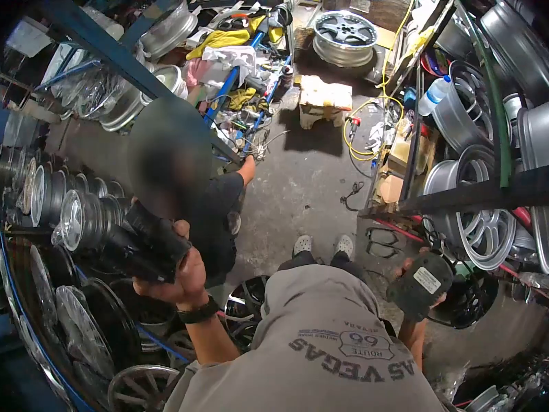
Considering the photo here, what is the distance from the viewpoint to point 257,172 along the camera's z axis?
136.8 cm

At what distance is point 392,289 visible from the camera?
0.298 m

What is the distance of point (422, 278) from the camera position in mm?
267

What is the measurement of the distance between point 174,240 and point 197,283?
3.83 inches

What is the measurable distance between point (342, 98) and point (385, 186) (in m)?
0.578

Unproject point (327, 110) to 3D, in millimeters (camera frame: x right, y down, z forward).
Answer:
(313, -571, 1134)

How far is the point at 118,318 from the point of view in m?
0.684

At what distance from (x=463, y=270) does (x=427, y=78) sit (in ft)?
3.397

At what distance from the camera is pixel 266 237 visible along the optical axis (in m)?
1.313

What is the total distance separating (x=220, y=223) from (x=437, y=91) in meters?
1.117

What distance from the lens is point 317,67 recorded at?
1.279 m

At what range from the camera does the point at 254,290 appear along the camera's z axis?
1.151 meters

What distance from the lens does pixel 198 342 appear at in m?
0.302

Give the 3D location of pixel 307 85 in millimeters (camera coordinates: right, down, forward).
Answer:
(188, -717, 1091)

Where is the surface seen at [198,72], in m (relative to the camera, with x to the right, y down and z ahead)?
(-0.351, -0.609, 0.772)

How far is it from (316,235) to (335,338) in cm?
103.3

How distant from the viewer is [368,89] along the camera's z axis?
1230 mm

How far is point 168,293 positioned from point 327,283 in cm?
37.9
